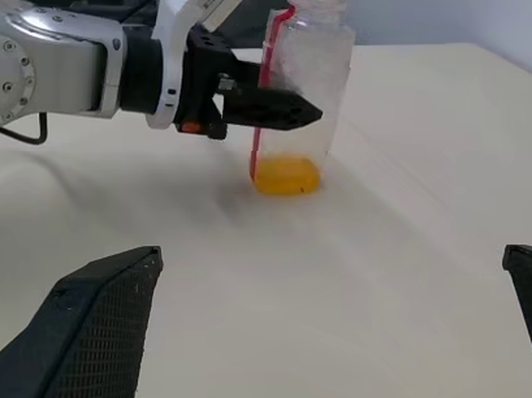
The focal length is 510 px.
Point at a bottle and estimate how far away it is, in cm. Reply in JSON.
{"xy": [307, 50], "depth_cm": 34.0}
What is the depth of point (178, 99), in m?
0.319
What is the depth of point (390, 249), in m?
0.366
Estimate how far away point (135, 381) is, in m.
0.087
